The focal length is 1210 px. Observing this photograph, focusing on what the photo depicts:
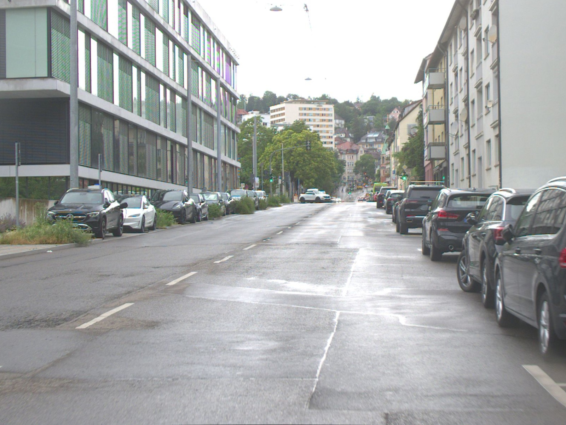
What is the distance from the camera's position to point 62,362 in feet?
36.2

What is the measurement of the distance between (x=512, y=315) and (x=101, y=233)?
2550 centimetres

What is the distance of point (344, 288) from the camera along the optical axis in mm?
19078

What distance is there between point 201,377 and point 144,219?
35.7 metres

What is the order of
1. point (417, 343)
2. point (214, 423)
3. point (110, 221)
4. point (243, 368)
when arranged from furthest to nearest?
1. point (110, 221)
2. point (417, 343)
3. point (243, 368)
4. point (214, 423)

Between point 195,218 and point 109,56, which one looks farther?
point 109,56

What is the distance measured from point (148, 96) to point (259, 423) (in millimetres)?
65932

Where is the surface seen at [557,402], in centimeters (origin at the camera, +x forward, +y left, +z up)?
(886, -200, -137)

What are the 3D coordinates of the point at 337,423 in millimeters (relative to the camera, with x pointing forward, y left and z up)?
(8173, -365, -1406)

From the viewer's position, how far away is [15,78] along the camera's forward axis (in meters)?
53.1

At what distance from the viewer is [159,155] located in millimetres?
76574

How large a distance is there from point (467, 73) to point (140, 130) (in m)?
23.2

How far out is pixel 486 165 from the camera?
68698 millimetres

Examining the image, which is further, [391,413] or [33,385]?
[33,385]

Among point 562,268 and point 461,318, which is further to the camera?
point 461,318

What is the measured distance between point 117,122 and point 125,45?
4.21 m

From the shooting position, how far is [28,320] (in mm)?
14744

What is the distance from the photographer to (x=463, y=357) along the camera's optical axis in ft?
37.0

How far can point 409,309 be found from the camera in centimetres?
1571

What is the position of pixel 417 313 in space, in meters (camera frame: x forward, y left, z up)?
(15.46, -1.71, -1.28)

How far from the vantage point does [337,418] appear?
8316 millimetres

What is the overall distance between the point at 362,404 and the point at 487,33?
57169 mm

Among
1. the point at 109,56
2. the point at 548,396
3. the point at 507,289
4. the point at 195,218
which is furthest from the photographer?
the point at 109,56
